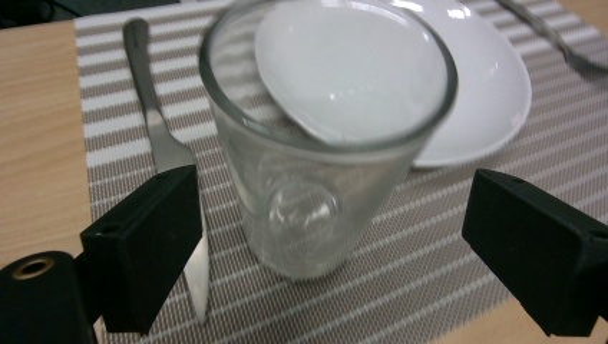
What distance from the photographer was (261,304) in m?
0.148

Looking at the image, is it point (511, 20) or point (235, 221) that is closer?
point (235, 221)

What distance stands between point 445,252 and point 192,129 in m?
0.167

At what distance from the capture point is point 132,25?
0.239 metres

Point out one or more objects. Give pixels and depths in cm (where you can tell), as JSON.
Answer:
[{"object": "striped placemat", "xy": [402, 285], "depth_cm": 15.7}, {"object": "clear drinking glass", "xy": [323, 144]}, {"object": "knife", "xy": [154, 122], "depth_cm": 19.4}, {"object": "white plate", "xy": [488, 86], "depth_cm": 23.2}]

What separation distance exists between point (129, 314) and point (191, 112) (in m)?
0.161

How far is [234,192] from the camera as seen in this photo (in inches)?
7.00

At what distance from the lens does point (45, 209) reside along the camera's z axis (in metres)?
0.165

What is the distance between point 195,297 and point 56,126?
14.4 cm

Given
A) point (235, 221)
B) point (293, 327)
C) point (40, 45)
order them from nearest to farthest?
point (293, 327) → point (235, 221) → point (40, 45)

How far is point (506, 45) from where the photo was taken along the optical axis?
0.790 ft

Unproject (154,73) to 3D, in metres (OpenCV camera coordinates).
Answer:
(-0.107, -0.070, 0.222)

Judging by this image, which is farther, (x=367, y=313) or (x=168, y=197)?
(x=367, y=313)

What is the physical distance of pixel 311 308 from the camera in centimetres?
14.8

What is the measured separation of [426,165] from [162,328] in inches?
6.22

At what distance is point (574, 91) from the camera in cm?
24.9

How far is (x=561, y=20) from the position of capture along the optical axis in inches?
11.95

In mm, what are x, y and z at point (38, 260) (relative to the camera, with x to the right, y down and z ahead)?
(-52, 18, 61)
